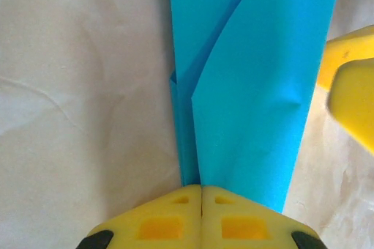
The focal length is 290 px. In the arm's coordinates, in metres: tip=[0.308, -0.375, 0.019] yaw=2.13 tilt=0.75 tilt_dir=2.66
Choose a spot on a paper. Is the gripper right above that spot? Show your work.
Paper: pixel (259, 56)
Spot straight below the gripper: (196, 197)
Gap right in the image ≈ 0.020 m
Gap up in the image ≈ 0.047 m
Image right, in the arm's axes = (cos(yaw), sin(yaw)) = (cos(2.13), sin(2.13)) = (-0.531, 0.848)
Image up, in the arm's axes = (-sin(yaw), cos(yaw)) = (-0.848, -0.531)
Move = gap right × image right + gap up × image up = 0.020 × (-0.531, 0.848) + 0.047 × (-0.848, -0.531) = (-0.050, -0.008) m
New position = tip + move = (0.308, -0.375) + (-0.050, -0.008) = (0.258, -0.383) m
Length of the move = √((-0.050)² + (-0.008)²) = 0.051 m
Lined up (within 0.02 m)? 0.051 ≥ 0.02, so no
